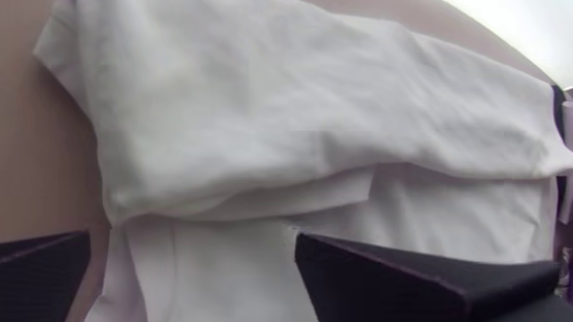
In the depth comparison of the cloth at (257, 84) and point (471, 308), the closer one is point (471, 308).
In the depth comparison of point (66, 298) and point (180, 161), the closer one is point (66, 298).
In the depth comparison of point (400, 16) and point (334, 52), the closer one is point (334, 52).
